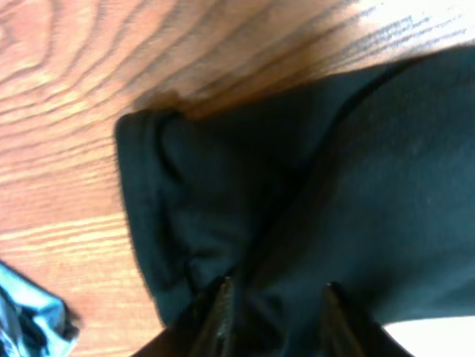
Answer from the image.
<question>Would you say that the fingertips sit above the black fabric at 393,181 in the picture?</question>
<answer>no</answer>
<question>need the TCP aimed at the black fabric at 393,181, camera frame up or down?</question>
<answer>up</answer>
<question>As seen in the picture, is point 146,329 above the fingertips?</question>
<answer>no</answer>
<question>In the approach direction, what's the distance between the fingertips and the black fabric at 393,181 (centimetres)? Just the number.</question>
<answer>3.5</answer>
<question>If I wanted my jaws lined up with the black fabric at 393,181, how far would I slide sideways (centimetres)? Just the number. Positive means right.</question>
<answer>+4.3</answer>
